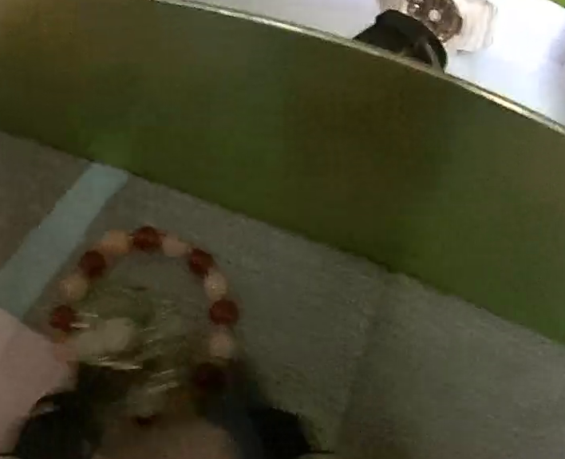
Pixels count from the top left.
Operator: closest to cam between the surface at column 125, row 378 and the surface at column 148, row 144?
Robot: The surface at column 125, row 378 sits closer.
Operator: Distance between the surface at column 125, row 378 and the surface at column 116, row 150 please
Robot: Looks like 76 mm.
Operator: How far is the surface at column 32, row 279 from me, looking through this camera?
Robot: 134 mm from the camera.
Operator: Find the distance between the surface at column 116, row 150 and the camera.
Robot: The camera is 156 mm from the surface at column 116, row 150.
